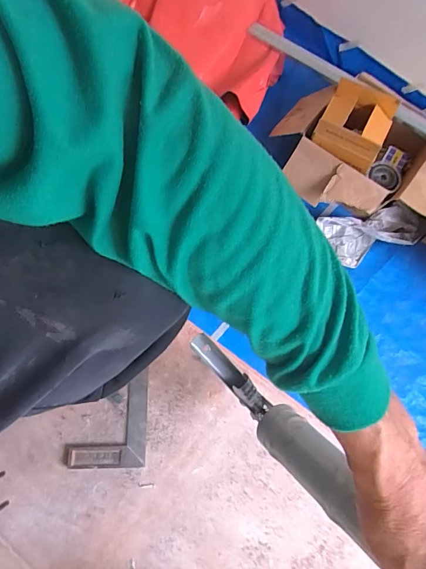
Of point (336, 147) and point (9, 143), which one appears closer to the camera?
point (9, 143)

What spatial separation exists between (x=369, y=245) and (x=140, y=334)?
1.233 meters

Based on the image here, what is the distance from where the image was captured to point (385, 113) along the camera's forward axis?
1.185 metres

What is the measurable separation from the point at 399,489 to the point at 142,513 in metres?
0.382

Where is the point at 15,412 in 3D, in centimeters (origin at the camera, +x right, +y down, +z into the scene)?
(-12.6, 8.2, 25.2)

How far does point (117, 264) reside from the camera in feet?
0.693

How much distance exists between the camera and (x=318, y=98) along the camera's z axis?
1.307m

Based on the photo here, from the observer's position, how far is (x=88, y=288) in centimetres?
21.1

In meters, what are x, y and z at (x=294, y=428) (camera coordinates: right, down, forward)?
(0.086, 0.150, 0.411)

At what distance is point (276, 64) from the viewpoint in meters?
1.331

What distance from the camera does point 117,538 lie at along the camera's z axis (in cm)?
50.5

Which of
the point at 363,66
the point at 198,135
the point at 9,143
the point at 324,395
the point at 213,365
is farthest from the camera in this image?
the point at 363,66

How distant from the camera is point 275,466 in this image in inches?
20.93

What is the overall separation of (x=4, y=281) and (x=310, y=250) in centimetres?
16.7

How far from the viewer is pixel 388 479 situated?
0.242 metres

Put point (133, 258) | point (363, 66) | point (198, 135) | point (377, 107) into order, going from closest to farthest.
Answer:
point (198, 135)
point (133, 258)
point (377, 107)
point (363, 66)

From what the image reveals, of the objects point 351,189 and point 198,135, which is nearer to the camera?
point 198,135

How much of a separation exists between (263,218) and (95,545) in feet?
1.664

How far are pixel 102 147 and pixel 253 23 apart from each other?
4.802 ft

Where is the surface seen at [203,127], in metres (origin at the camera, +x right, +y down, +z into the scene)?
(-0.004, -0.071, 0.179)

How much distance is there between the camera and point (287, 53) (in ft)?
4.201

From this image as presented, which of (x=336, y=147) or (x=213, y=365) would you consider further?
(x=336, y=147)

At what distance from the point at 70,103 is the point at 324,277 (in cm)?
14.7
